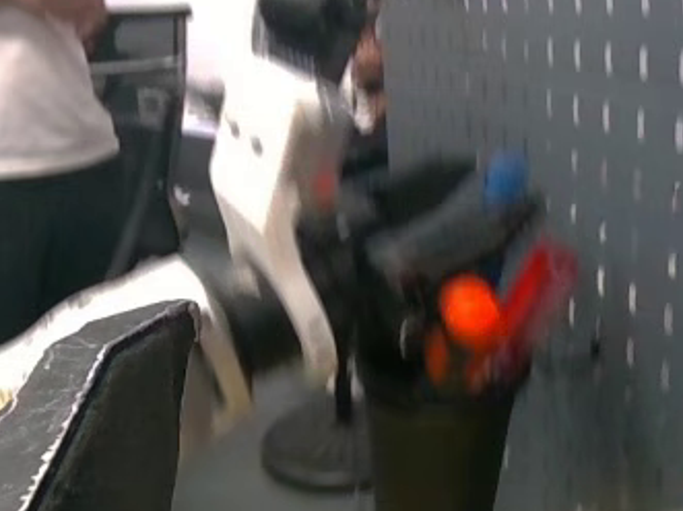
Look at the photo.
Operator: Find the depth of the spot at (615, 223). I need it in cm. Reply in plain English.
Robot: From where the picture was taken, the spot at (615, 223) is about 33.6cm away.
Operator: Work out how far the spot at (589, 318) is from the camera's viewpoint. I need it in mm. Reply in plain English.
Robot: Along the camera's viewing axis, the spot at (589, 318) is 366mm out.
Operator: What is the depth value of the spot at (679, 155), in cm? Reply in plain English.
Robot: The camera sees the spot at (679, 155) at a depth of 28.9cm.
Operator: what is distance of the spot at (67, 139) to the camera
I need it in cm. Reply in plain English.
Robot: The distance between the lens and the spot at (67, 139) is 133.1cm.
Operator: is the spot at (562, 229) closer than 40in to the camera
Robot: Yes.
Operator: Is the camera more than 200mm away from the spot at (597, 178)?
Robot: Yes.
